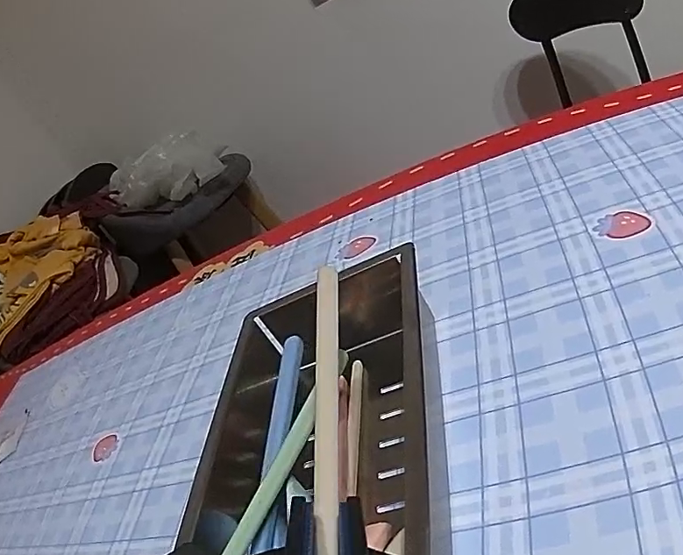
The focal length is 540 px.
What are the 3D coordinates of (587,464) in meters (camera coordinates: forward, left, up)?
(0.161, -0.084, -0.060)

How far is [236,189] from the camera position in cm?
107.9

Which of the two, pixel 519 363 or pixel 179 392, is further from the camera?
pixel 179 392

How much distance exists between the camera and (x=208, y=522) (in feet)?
0.592

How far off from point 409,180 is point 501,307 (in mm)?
202

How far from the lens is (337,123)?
1.161m

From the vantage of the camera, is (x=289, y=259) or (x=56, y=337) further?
(x=56, y=337)

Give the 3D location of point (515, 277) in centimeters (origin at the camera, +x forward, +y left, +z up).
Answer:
(26.2, -8.7, 0.2)

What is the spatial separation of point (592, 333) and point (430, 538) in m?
0.118

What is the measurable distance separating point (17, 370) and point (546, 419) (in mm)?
705

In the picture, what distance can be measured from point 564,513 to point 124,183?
3.520ft

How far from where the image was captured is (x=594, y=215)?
10.55 inches

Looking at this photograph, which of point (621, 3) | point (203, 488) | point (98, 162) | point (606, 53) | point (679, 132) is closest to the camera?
point (203, 488)

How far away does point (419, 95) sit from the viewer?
1.105 m

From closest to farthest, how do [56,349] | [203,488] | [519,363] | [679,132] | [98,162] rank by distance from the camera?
[203,488] → [519,363] → [679,132] → [56,349] → [98,162]

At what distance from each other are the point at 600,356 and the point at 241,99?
1100 millimetres

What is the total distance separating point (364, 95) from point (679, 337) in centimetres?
103.0

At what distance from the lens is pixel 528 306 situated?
0.788 feet

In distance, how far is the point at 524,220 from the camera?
29.7 centimetres

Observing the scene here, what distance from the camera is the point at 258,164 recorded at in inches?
48.51

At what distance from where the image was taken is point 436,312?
27.2 cm

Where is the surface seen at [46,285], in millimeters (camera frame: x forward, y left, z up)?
(790, 479, 3)

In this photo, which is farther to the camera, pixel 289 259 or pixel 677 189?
pixel 289 259
